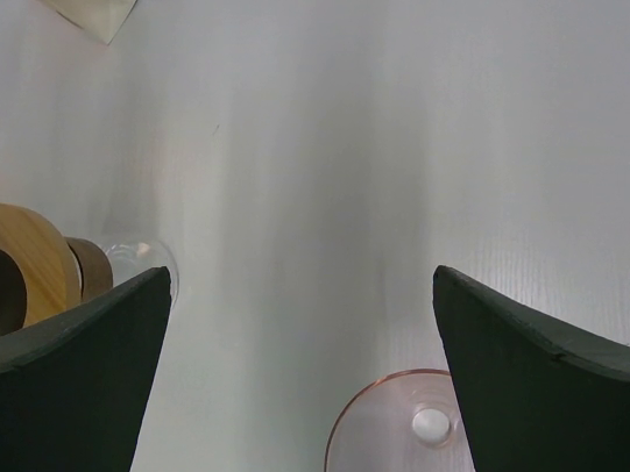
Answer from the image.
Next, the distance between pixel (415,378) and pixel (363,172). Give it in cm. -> 15.7 cm or so.
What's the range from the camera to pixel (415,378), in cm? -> It's about 33.1 cm away.
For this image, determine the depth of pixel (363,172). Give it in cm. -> The camera is 35.3 cm from pixel (363,172).
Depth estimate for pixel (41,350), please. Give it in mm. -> Its depth is about 80 mm.
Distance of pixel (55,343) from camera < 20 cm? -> yes
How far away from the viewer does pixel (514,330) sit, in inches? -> Approximately 3.7 in.
